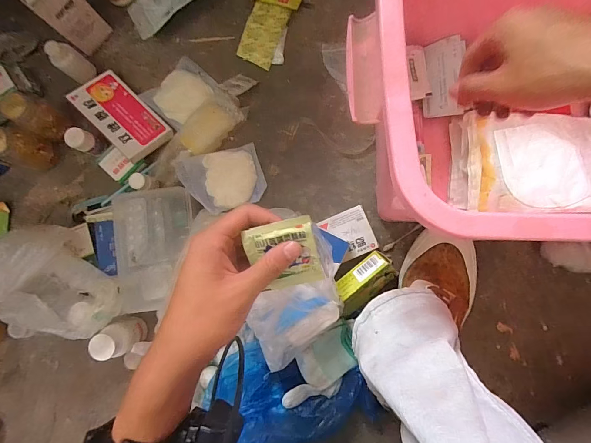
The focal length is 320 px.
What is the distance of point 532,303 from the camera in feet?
1.606

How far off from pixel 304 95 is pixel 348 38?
208 millimetres

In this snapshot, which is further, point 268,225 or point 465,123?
point 465,123

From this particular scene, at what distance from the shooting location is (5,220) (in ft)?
1.706

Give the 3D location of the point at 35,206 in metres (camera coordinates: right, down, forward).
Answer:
(-0.419, -0.024, 0.520)

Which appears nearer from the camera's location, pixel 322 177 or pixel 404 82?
pixel 404 82

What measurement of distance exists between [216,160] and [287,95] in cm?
15.7

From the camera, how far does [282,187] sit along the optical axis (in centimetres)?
51.7

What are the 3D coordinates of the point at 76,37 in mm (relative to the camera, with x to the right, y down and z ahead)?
(-334, -280, 490)

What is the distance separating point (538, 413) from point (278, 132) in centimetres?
57.6

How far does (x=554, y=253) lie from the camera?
1.558 feet

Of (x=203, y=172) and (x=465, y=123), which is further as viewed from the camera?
(x=203, y=172)

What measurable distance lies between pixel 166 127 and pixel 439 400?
19.60 inches

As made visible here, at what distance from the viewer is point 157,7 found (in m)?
0.509

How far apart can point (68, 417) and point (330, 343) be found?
0.437 meters

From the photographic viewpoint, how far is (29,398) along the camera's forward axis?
521mm

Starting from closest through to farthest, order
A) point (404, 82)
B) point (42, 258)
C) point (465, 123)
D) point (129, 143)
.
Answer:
point (404, 82) → point (42, 258) → point (465, 123) → point (129, 143)

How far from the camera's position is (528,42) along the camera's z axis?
9.06 inches

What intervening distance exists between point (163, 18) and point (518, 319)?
28.20 inches

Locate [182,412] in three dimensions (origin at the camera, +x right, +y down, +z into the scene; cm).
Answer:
(-8.7, 14.7, 24.7)

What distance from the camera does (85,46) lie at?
51.2cm

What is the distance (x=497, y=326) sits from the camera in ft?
1.606

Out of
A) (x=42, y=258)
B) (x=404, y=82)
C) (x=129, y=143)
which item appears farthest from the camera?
(x=129, y=143)
